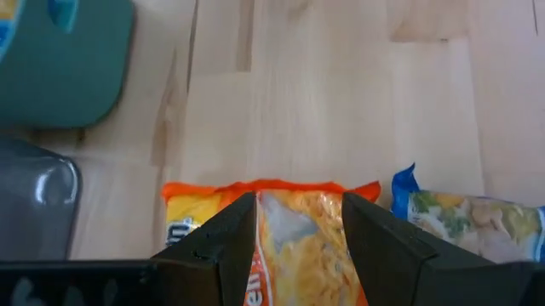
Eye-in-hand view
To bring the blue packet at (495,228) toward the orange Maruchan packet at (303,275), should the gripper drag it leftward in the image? Yes
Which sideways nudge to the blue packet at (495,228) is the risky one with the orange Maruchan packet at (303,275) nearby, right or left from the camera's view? Left
